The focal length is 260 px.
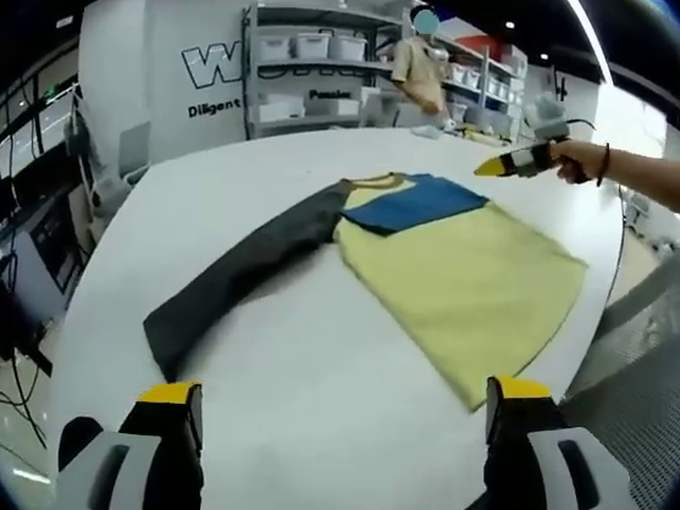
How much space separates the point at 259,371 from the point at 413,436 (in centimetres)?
12.5

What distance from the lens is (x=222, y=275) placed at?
263 millimetres

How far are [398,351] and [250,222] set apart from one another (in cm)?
28.4

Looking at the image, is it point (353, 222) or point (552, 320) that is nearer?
point (552, 320)

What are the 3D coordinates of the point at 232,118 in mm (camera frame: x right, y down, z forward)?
(-1069, -1371, 2176)

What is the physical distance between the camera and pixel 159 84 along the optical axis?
1.552 meters

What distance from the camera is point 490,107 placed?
308.1cm

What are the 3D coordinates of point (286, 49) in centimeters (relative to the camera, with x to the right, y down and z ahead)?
(-44.9, -172.7, 162.7)

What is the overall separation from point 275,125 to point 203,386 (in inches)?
83.46

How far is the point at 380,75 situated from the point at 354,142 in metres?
2.503

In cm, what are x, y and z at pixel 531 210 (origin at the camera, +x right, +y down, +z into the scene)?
(42.5, -10.5, 45.6)

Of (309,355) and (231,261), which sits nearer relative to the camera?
(309,355)

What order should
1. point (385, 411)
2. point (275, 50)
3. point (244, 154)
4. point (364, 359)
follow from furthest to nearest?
point (275, 50)
point (244, 154)
point (364, 359)
point (385, 411)

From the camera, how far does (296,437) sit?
5.52 inches

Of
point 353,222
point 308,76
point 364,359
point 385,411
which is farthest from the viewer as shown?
point 308,76

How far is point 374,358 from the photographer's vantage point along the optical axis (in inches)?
7.66

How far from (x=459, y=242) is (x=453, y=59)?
3.843m

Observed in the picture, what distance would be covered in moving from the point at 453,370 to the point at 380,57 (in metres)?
2.946

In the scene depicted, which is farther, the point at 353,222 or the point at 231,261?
the point at 353,222

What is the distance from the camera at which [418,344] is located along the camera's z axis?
8.02 inches

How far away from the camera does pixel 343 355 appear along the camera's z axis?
7.75 inches

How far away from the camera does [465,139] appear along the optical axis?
3.951 feet

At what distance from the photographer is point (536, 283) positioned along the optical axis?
26.1cm
